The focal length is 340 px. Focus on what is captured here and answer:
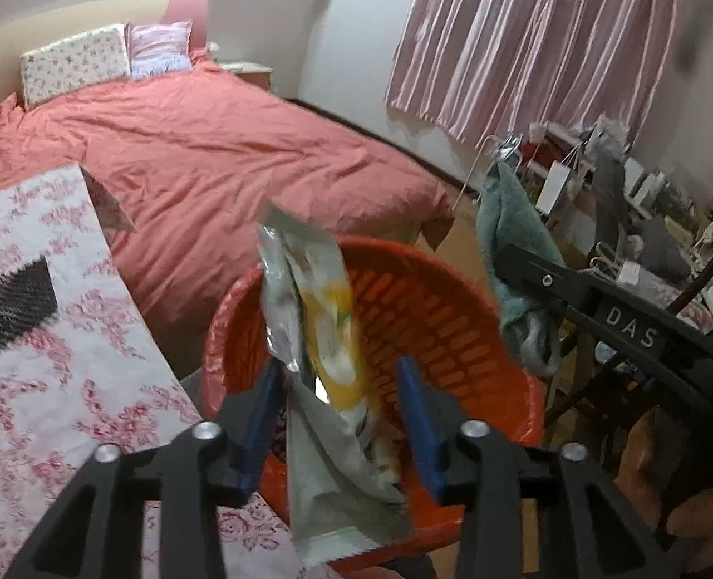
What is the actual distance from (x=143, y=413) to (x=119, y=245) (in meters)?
0.532

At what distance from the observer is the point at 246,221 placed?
27.44 inches

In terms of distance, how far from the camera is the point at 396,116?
2383mm

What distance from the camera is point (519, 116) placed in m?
1.738

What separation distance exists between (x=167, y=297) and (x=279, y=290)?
514mm

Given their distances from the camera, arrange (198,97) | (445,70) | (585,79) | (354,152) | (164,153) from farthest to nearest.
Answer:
(445,70), (585,79), (198,97), (354,152), (164,153)

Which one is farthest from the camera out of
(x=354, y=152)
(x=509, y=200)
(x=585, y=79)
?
(x=585, y=79)

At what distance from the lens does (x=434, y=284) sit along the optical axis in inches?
13.60

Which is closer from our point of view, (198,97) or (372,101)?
(198,97)

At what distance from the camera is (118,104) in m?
1.092

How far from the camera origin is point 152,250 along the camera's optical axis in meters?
0.562

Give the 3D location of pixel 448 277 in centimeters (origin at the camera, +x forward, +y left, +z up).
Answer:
(33.5, -9.2, 1.2)

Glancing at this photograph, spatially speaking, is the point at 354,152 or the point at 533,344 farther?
the point at 354,152

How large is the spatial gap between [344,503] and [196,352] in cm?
58.8

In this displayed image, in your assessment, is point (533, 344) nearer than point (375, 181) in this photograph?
Yes

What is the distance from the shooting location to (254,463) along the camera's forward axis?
0.070m

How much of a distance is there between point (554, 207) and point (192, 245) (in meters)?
1.621

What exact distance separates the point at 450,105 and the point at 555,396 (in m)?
1.914

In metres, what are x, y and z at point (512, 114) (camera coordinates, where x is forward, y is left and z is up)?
(1.754, -0.976, 1.066)

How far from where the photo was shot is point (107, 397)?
0.153 metres

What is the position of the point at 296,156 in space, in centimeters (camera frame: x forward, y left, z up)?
(99.8, 18.5, 41.5)

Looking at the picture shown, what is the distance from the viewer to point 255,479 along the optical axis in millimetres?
67

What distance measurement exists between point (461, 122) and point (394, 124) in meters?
0.598
